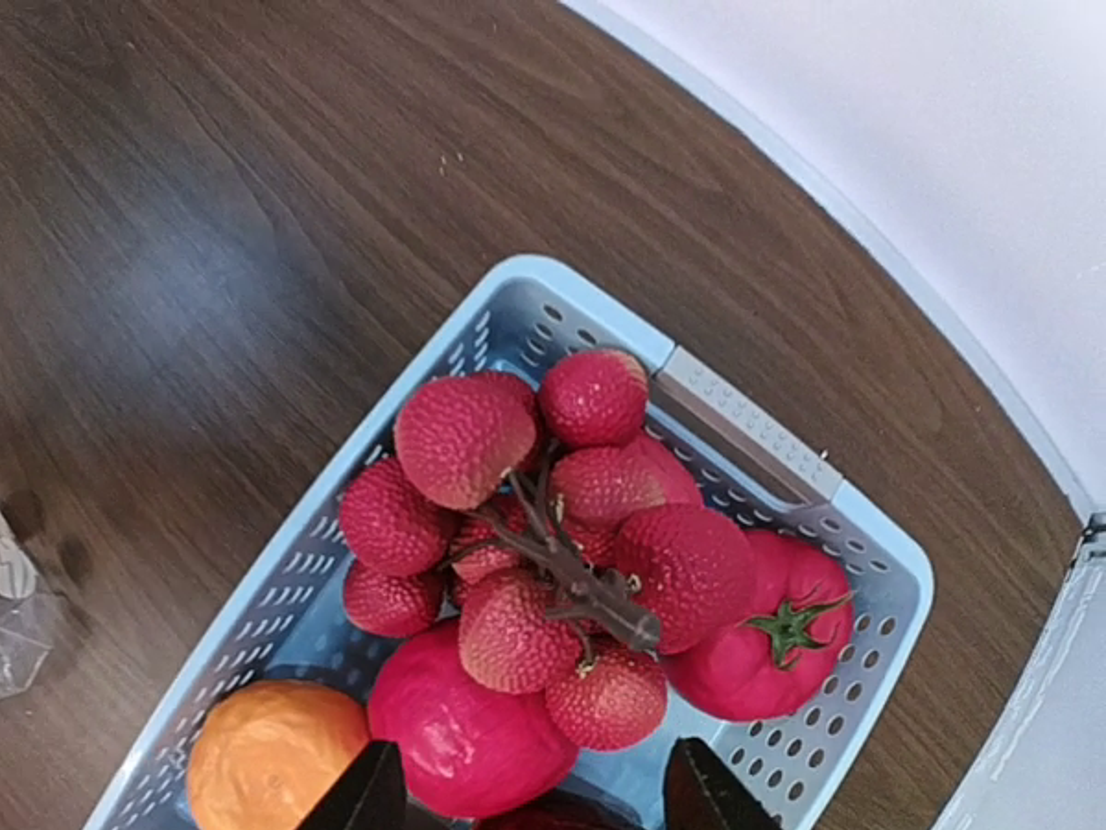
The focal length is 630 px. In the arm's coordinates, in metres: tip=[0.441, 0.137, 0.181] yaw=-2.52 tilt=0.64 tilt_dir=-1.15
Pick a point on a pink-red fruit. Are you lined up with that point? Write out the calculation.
Pink-red fruit: pixel (470, 725)
Going straight down, the gripper lands at: (495, 689)
Offset right in the picture: about -0.007 m
Offset up in the picture: about -0.016 m
Picture right, in the arm's axes = (cos(yaw), sin(yaw)) = (cos(-2.52), sin(-2.52)) = (-0.813, -0.582)
Picture up, in the arm's axes = (-sin(yaw), cos(yaw)) = (0.582, -0.813)
Move = offset right * picture right + offset up * picture up = -0.007 * (-0.813, -0.582) + (-0.016) * (0.582, -0.813) = (-0.004, 0.017) m
Target = tip + move = (0.441, 0.137) + (-0.004, 0.017) = (0.437, 0.154) m
Length of the move = sqrt((-0.004)^2 + 0.017^2) = 0.017 m
Lined up (within 0.02 m)? 0.017 < 0.02, so yes
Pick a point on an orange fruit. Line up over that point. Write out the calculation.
Orange fruit: pixel (271, 771)
Going straight down, the gripper lands at: (495, 689)
Offset right in the picture: about -0.077 m
Offset up in the picture: about -0.040 m
Picture right, in the arm's axes = (cos(yaw), sin(yaw)) = (cos(-2.52), sin(-2.52)) = (-0.813, -0.582)
Picture up, in the arm's axes = (-sin(yaw), cos(yaw)) = (0.582, -0.813)
Move = offset right * picture right + offset up * picture up = -0.077 * (-0.813, -0.582) + (-0.040) * (0.582, -0.813) = (0.039, 0.077) m
Target = tip + move = (0.441, 0.137) + (0.039, 0.077) = (0.480, 0.214) m
Length of the move = sqrt(0.039^2 + 0.077^2) = 0.086 m
Lined up before the move (within 0.02 m)? 0.086 >= 0.02, so no
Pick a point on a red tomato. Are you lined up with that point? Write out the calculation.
Red tomato: pixel (778, 633)
Going straight down, the gripper lands at: (495, 689)
Offset right in the picture: about 0.106 m
Offset up in the picture: about 0.007 m
Picture right, in the arm's axes = (cos(yaw), sin(yaw)) = (cos(-2.52), sin(-2.52)) = (-0.813, -0.582)
Picture up, in the arm's axes = (-sin(yaw), cos(yaw)) = (0.582, -0.813)
Move = offset right * picture right + offset up * picture up = 0.106 * (-0.813, -0.582) + 0.007 * (0.582, -0.813) = (-0.082, -0.067) m
Target = tip + move = (0.441, 0.137) + (-0.082, -0.067) = (0.359, 0.070) m
Length of the move = sqrt((-0.082)^2 + (-0.067)^2) = 0.106 m
Lined up (within 0.02 m)? 0.106 >= 0.02, so no
